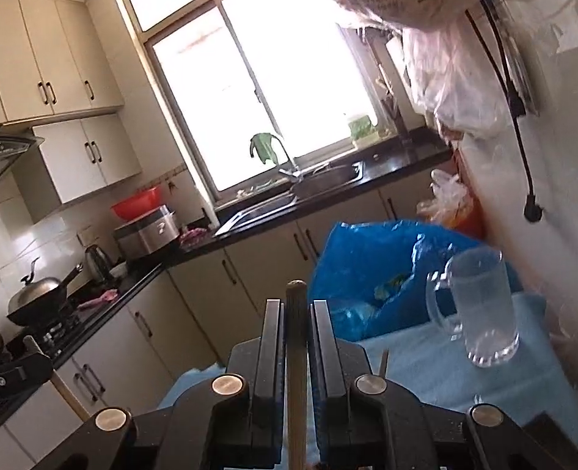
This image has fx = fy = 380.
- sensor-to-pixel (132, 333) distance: 1.46 metres
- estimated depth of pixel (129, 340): 1.43 metres
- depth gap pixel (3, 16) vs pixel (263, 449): 1.18 metres
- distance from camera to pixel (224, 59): 2.04 metres
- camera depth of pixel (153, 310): 1.63 metres
